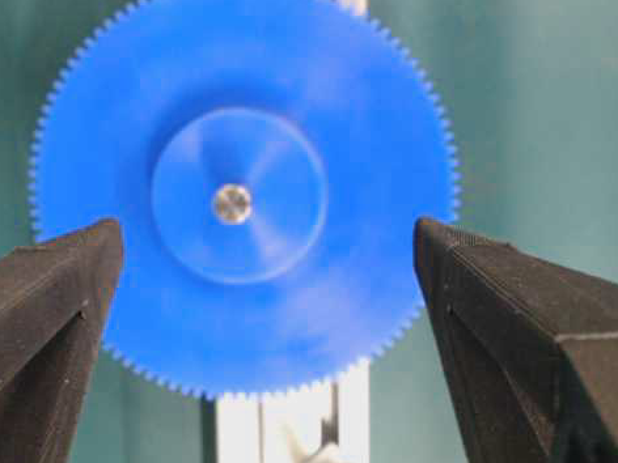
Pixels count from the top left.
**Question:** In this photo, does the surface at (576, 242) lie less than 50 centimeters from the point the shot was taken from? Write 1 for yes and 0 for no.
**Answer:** 1

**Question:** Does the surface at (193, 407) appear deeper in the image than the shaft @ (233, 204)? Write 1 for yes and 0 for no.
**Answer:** 1

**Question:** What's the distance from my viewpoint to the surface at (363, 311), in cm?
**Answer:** 29.5 centimeters

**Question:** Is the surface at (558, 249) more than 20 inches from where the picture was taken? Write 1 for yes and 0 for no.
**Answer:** 0

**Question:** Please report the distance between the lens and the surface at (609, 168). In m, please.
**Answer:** 0.331 meters

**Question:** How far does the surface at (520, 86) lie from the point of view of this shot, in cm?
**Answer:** 32.7 centimeters

